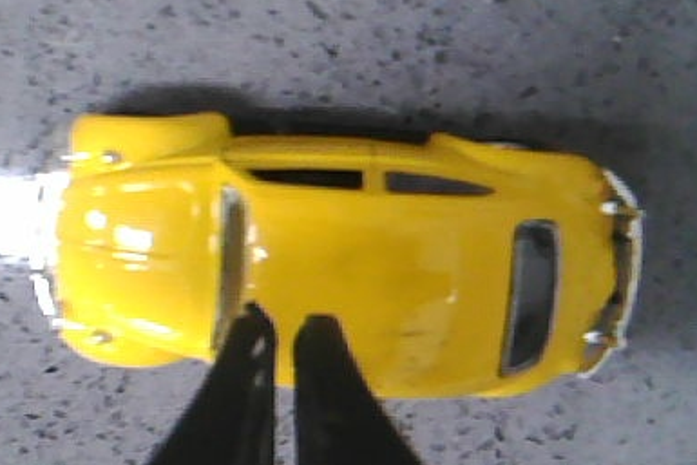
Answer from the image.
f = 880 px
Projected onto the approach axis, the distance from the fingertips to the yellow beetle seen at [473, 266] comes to 0.027 m.
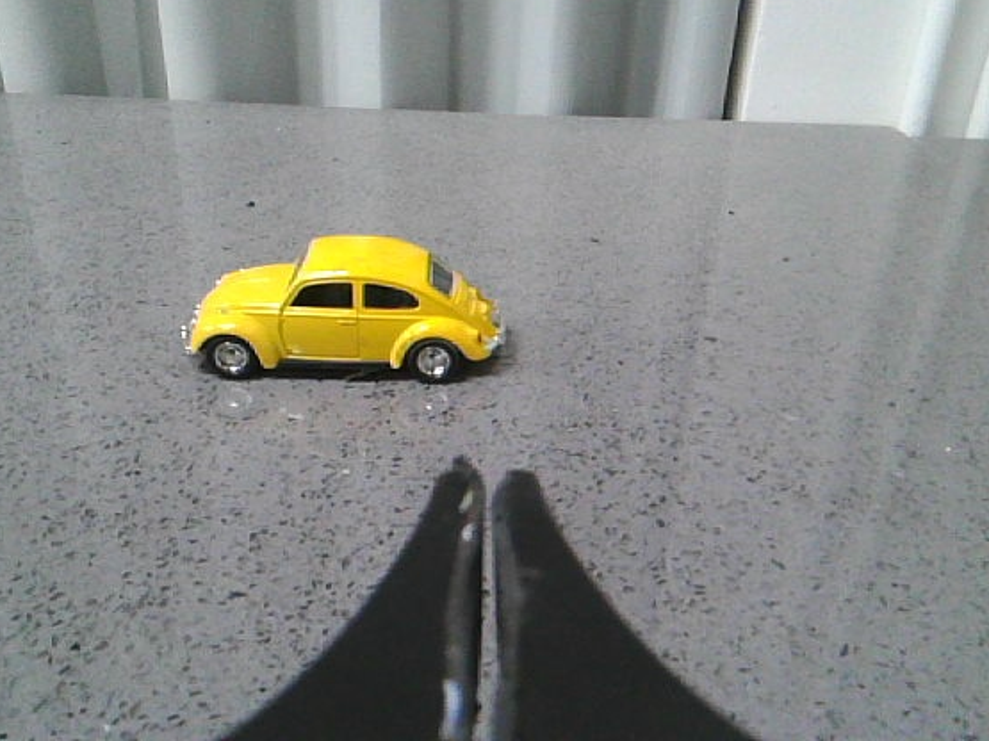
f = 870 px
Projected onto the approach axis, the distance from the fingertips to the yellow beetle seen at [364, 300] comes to 0.176 m.
